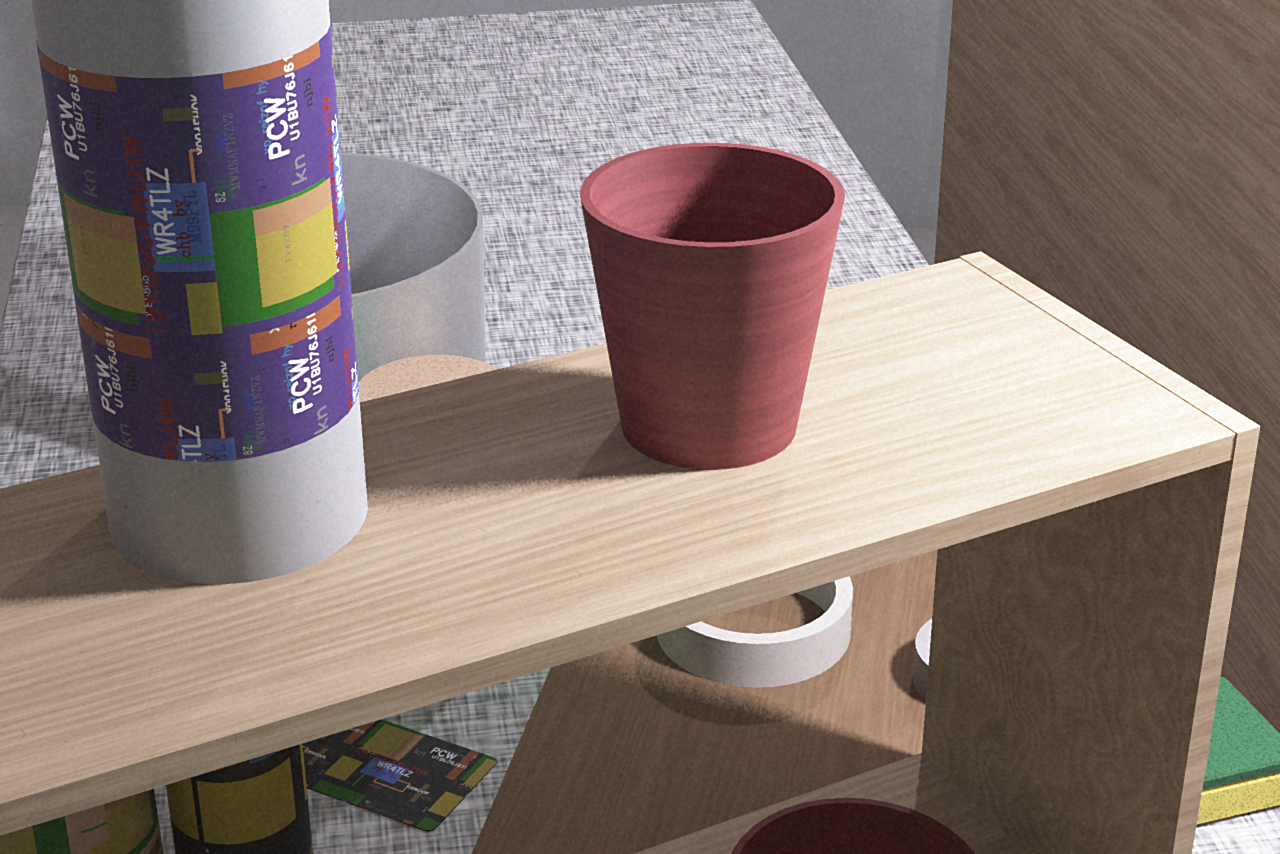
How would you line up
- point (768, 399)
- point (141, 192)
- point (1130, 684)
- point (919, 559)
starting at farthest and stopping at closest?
point (919, 559) → point (1130, 684) → point (768, 399) → point (141, 192)

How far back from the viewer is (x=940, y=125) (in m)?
3.345

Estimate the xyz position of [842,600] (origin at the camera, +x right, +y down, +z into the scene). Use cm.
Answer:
(9.3, 8.0, 97.6)

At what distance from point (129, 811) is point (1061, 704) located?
1.146ft

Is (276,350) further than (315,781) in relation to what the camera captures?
No

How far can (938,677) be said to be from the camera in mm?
875

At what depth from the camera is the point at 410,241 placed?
48.13 inches

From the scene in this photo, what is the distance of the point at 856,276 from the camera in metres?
1.337

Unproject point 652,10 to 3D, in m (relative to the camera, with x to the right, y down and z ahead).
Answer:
(0.011, -0.353, 1.798)

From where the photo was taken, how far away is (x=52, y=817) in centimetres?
52.5

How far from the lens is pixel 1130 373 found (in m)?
0.708

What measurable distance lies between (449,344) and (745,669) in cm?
26.1

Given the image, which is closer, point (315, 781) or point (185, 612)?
point (185, 612)

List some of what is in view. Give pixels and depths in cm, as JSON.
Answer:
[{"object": "cup", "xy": [711, 304], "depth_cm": 61.6}]

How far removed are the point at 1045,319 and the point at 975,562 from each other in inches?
4.90

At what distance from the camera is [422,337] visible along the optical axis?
1086 millimetres

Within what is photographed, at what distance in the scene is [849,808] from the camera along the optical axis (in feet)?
2.716
